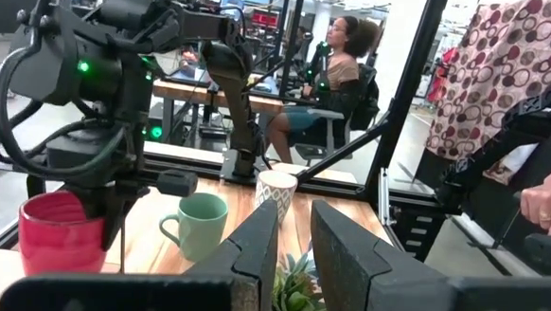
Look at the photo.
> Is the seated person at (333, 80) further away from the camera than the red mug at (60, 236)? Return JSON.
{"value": true}
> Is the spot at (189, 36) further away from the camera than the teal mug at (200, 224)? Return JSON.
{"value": false}
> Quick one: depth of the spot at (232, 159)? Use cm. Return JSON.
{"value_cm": 90.4}
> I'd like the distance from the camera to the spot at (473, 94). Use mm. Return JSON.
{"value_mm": 2537}
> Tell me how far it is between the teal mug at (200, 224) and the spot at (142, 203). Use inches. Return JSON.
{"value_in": 9.5}
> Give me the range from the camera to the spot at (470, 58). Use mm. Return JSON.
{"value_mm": 2664}
